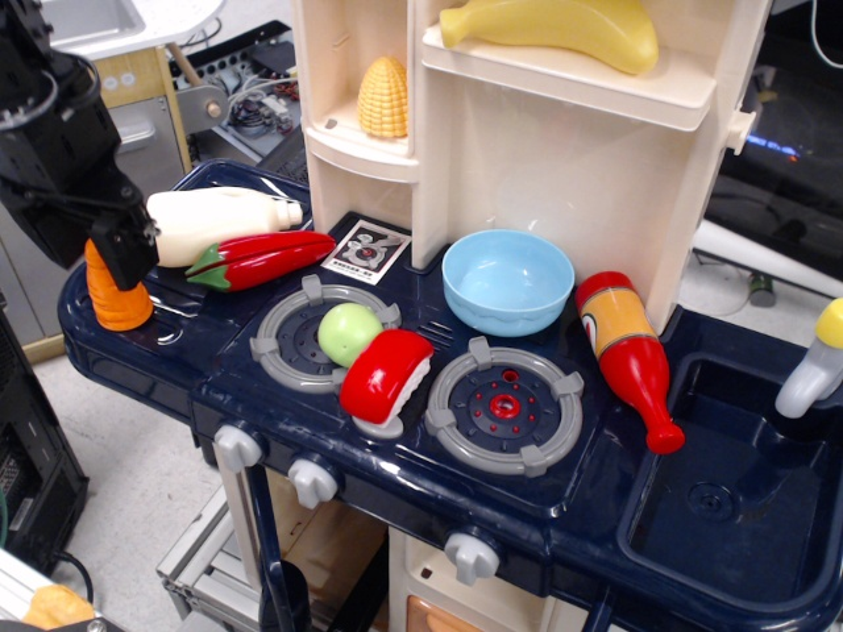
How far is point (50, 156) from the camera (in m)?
0.364
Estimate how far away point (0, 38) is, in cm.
32.1
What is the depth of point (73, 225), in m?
0.436
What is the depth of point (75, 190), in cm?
37.5
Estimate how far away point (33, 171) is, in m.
0.370
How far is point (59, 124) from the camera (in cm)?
36.3
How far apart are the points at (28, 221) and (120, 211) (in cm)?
6.2
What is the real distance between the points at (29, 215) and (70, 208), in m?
0.029
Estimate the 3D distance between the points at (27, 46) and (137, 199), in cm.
7.6
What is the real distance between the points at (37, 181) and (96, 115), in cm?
4.1
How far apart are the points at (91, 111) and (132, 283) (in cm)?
8.8
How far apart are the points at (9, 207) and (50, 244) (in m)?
0.030
